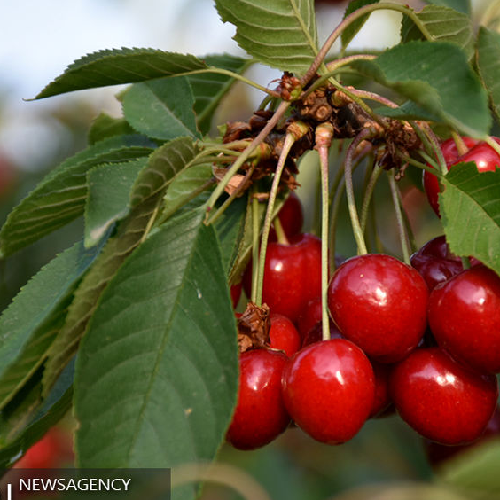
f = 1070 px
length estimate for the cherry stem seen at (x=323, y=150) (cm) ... 5
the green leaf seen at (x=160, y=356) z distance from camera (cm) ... 22
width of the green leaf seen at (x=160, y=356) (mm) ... 33
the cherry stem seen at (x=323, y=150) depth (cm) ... 26
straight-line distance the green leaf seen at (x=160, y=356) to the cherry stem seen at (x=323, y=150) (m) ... 0.07
